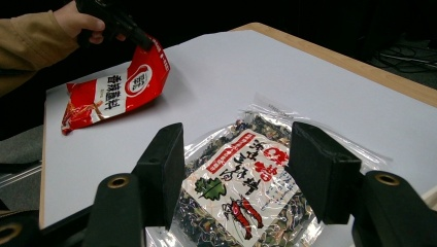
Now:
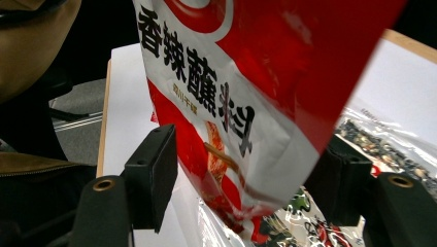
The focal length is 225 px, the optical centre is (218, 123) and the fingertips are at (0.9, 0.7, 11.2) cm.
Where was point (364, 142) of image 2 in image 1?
[268, 131]
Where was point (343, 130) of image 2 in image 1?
[254, 124]
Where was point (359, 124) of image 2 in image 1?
[265, 117]
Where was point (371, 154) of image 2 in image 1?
[273, 139]
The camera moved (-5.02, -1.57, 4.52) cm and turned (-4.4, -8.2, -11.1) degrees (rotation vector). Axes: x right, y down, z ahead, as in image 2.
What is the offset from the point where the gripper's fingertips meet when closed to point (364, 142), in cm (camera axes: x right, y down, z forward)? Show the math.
In image 1: (268, 131)
Lens distortion: small
With the camera's turn undone = (268, 131) rotated by (4.4, 8.2, 11.1) degrees = (302, 127)
Disparity in x = 302 - 364 = -62 px
Pixels from centre = 302 - 218 = 84 px
Depth = (focal length * move right - pixels from centre * move ahead) / disparity = (225 * (-5.02) - 84 * 4.52) / (-62) = (-1129.5 - 379.68) / (-62) = -1509.18 / (-62) = 24.3 cm
Right of the camera ~ 15.9 cm
Down from the camera ~ 2.1 cm
From the fingertips = (right, down, depth) - fingertips = (15.9, 2.1, 24.3) - (0.9, 0.7, 11.2) = (15.0, 1.4, 13.1) cm
Between the fingers? no
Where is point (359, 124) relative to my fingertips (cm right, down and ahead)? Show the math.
In image 1: (265, 117)
Lens distortion: small
With the camera's turn undone = (265, 117) rotated by (4.4, 8.2, 11.1) degrees = (302, 112)
Disparity in x = 302 - 359 = -57 px
Pixels from centre = 302 - 218 = 84 px
Depth = (focal length * move right - pixels from centre * move ahead) / disparity = (225 * (-5.02) - 84 * 4.52) / (-57) = (-1129.5 - 379.68) / (-57) = -1509.18 / (-57) = 26.5 cm
Right of the camera ~ 16.8 cm
Down from the camera ~ 0.1 cm
From the fingertips = (right, down, depth) - fingertips = (16.8, 0.1, 26.5) - (0.9, 0.7, 11.2) = (15.9, -0.6, 15.3) cm
Between the fingers? no
